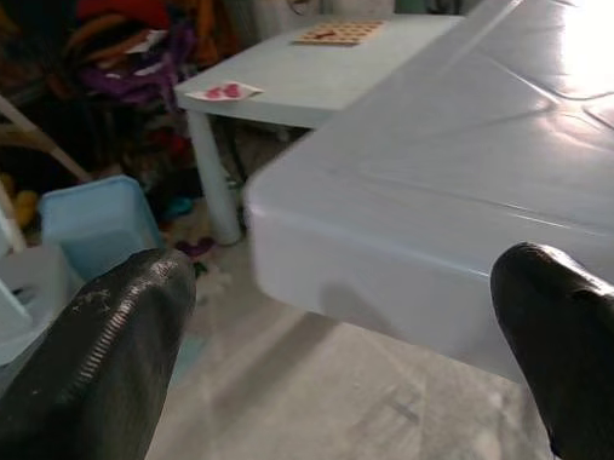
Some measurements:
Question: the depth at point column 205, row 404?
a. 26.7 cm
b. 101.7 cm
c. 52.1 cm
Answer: b.

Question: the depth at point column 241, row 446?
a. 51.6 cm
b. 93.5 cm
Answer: b.

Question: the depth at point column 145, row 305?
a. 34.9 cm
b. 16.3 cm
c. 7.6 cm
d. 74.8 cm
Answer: c.

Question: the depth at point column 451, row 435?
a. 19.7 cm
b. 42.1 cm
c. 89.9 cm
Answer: c.

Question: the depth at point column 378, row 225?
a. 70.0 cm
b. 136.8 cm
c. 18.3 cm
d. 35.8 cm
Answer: c.

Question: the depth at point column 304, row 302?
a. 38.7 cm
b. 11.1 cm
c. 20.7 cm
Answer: c.

